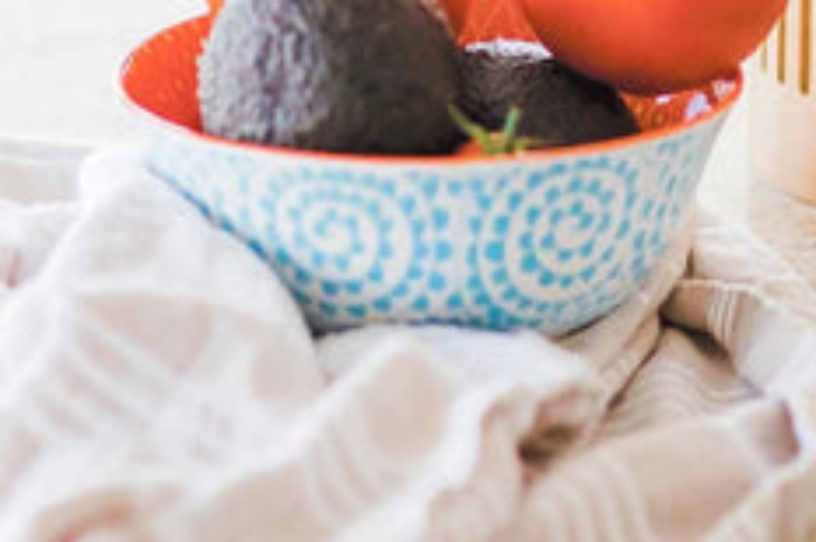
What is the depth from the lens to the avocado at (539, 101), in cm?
135.9
